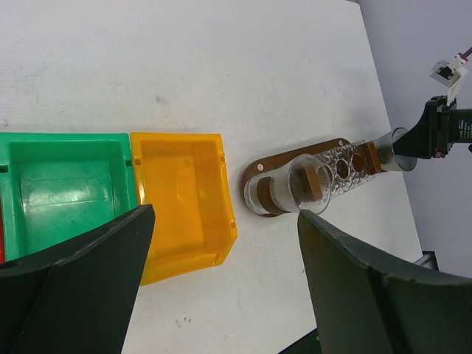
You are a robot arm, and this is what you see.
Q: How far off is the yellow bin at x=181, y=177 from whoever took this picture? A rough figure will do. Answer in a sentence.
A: It's 0.43 m away.
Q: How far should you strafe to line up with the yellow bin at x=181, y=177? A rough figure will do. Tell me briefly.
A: Probably 0.08 m to the left.
